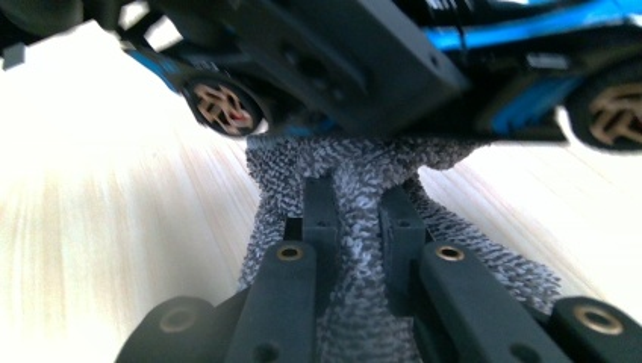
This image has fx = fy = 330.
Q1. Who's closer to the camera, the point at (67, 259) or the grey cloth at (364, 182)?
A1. The grey cloth at (364, 182)

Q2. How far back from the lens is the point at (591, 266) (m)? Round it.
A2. 0.14 meters

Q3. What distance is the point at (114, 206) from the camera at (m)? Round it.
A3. 0.20 meters

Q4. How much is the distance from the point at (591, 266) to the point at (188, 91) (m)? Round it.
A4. 0.17 meters

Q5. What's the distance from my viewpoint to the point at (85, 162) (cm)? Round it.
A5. 23 centimeters

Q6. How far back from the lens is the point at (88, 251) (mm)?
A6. 184 millimeters

